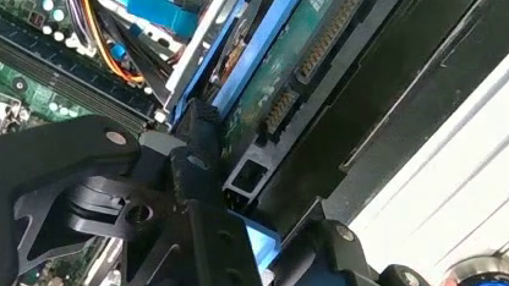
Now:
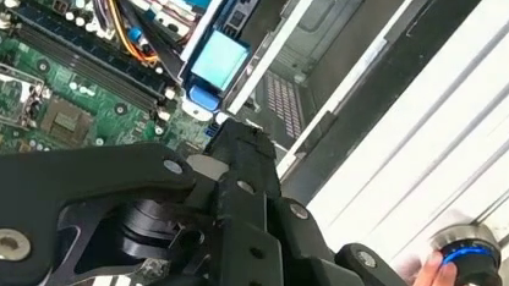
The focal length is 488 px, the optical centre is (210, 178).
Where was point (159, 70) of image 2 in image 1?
[148, 90]
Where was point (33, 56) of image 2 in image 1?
[9, 74]
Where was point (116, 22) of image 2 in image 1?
[97, 38]
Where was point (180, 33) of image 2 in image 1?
[172, 49]
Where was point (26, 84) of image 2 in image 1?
[1, 105]
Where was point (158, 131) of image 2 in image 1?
hidden
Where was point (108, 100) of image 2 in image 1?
hidden
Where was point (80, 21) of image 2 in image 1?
[59, 36]
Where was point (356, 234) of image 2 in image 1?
hidden
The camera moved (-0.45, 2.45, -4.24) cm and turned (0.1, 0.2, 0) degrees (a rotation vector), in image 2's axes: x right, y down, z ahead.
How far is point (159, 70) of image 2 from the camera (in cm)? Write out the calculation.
Same point in image 1: (148, 90)
Lens distortion: small
Corrected for the turn = (148, 90) rotated by (-0.1, -0.2, 0) degrees = (146, 91)
Parallax in y = 91 - 70 = 21 px
Pixels from centre = 91 - 178 = -87 px
Depth = (focal length * move down - pixels from centre * move ahead) / parallax = (488 * 2.45 - (-87) * (-4.24)) / 21 = (1195.6 - 368.88) / 21 = 826.72 / 21 = 39.4 cm
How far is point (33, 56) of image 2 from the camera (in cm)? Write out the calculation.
Same point in image 1: (9, 74)
Lens distortion: small
Corrected for the turn = (9, 74) rotated by (-0.1, -0.2, 0) degrees = (7, 75)
Parallax in x = 7 - 33 = -26 px
Pixels from centre = 7 - 210 = -203 px
Depth = (focal length * move right - pixels from centre * move ahead) / parallax = (488 * (-0.45) - (-203) * (-4.24)) / (-26) = (-219.6 - 860.72) / (-26) = -1080.32 / (-26) = 41.6 cm
